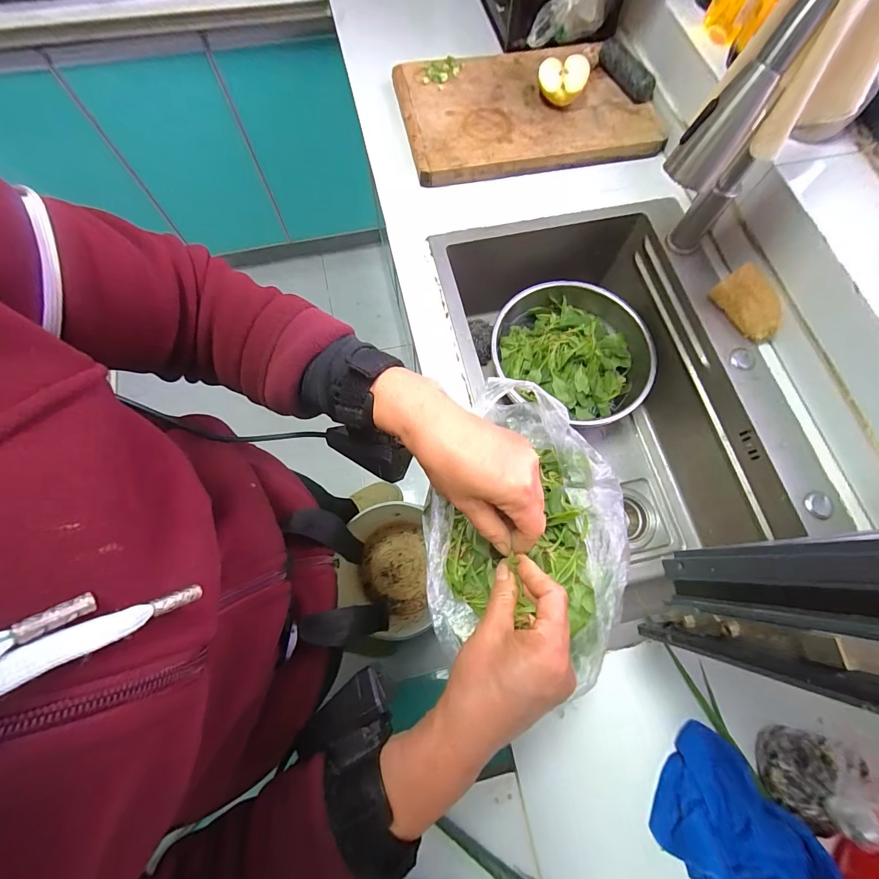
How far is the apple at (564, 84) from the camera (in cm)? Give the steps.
Opposite edges: (568, 56), (568, 106)
True span ≈ 9.1 cm
Apparent span = 106 − 56 = 50 px
Focal length ≈ 380 px
Distance = focal length × true span ÷ apparent span = 380 × 9.1 ÷ 50 = 69.2 cm
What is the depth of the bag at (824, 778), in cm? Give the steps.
Opposite edges: (763, 785), (878, 785)
True span ≈ 11.6 cm
Apparent span = 878 − 763 = 115 px
Distance = focal length × true span ÷ apparent span = 380 × 11.6 ÷ 115 = 38.3 cm
